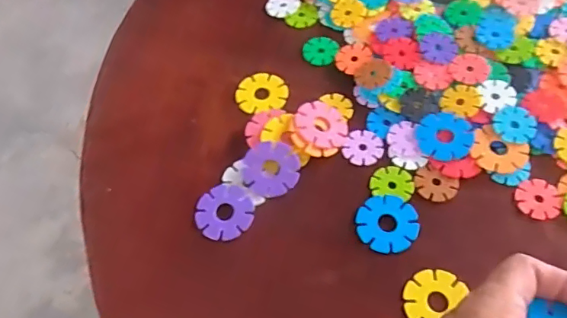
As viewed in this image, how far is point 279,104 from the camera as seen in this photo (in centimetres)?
42.3

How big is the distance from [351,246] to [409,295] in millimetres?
51

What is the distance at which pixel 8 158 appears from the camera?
1.044 m

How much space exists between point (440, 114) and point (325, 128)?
93 millimetres

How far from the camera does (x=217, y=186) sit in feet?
1.253

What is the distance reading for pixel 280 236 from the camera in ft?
1.183

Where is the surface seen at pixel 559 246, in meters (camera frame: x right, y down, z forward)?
(0.192, 0.061, 0.345)

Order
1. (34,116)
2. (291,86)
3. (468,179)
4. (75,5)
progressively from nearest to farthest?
(468,179) < (291,86) < (34,116) < (75,5)

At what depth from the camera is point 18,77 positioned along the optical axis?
1.089 metres

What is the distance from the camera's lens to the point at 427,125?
39.7 centimetres

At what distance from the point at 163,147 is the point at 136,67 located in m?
0.089

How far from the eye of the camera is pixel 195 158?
0.401 m

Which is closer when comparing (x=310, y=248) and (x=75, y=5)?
(x=310, y=248)

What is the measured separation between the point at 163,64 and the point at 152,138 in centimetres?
7.6

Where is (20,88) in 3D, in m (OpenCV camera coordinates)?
(-0.572, -0.153, 1.081)

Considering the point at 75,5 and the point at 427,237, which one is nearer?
the point at 427,237

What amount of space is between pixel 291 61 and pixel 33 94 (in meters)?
0.840

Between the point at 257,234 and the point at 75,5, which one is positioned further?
the point at 75,5

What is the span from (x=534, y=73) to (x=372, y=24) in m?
0.142

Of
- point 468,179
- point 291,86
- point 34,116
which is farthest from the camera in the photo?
point 34,116

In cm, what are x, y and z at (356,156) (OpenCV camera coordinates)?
(5.7, -0.2, 39.1)

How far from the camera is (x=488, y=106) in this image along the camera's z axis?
39.7 centimetres

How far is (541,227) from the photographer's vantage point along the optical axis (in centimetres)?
35.5
